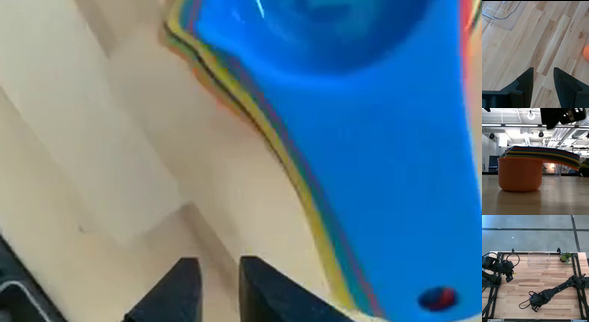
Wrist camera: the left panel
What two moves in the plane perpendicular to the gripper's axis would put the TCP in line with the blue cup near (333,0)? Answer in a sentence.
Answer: Correction is 2.7 cm right and 5.9 cm up.
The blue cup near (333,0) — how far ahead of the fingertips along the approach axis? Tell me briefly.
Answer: Approx. 3.0 cm.
